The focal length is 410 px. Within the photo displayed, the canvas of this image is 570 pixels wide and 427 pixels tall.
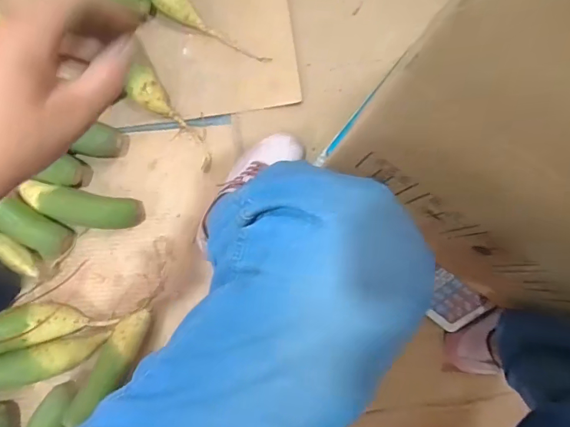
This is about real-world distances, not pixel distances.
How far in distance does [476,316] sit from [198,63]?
2.019 ft

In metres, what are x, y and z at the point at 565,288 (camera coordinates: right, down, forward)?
(0.254, 0.068, 0.414)

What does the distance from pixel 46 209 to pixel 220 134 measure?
317mm

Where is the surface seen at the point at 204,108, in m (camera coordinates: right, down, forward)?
(-0.147, -0.188, 0.714)

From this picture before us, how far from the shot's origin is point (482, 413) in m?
0.68

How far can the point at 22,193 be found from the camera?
61.5 centimetres

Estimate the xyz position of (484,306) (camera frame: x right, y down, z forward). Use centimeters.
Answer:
(28.0, 13.2, 62.9)

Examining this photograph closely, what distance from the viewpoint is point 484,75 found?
0.794 ft

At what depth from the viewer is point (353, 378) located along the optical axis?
9.19 inches

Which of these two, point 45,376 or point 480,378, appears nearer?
point 45,376

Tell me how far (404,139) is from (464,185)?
0.07 metres

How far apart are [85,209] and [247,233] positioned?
495 mm

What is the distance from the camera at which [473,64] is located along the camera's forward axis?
23.9cm

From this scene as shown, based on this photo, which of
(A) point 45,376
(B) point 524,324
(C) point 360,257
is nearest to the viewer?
(C) point 360,257

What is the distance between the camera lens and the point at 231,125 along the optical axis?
0.71 metres

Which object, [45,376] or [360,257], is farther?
[45,376]

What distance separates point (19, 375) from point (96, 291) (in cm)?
16.8

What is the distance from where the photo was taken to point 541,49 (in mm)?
207

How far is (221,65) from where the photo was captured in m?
0.73

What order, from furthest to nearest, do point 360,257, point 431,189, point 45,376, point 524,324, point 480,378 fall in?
point 480,378
point 45,376
point 524,324
point 431,189
point 360,257

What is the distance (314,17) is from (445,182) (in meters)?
0.51

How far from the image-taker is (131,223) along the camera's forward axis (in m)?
0.67

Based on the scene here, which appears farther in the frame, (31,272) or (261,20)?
(261,20)
